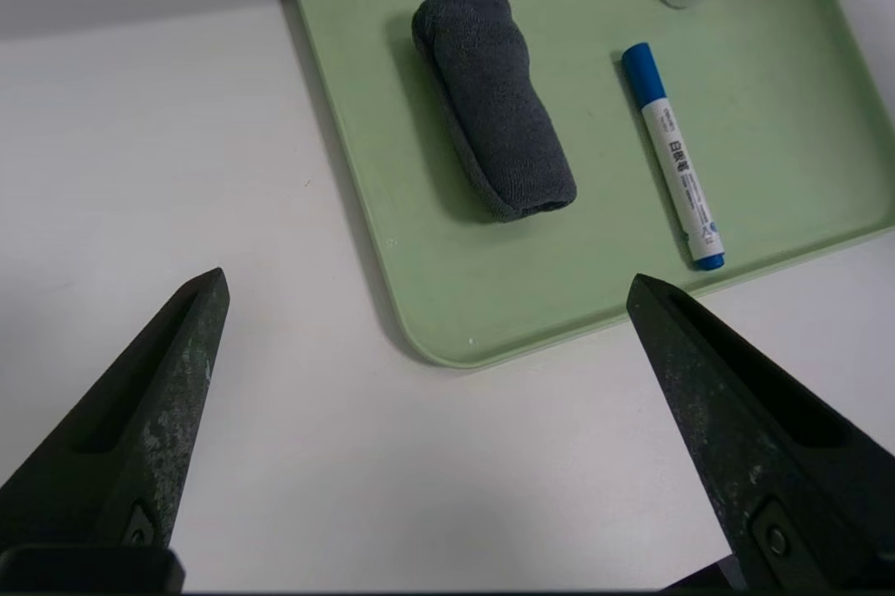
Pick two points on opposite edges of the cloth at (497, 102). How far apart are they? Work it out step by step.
Real size ≈ 4.6 cm
Opposite edges: (447, 122), (533, 89)
Size in the image = √((533 − 447)² + (122 − 89)²) = 92 px
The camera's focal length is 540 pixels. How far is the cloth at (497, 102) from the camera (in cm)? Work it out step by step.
Distance from the camera = focal length × real size ÷ size in the image = 540 × 4.6 ÷ 92 = 27.0 cm
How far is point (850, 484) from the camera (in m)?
0.07
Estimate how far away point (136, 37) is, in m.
0.28
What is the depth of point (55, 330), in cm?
24.3
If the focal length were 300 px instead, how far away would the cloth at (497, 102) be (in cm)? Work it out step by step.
Distance from the camera = focal length × real size ÷ size in the image = 300 × 4.6 ÷ 92 = 15.0 cm
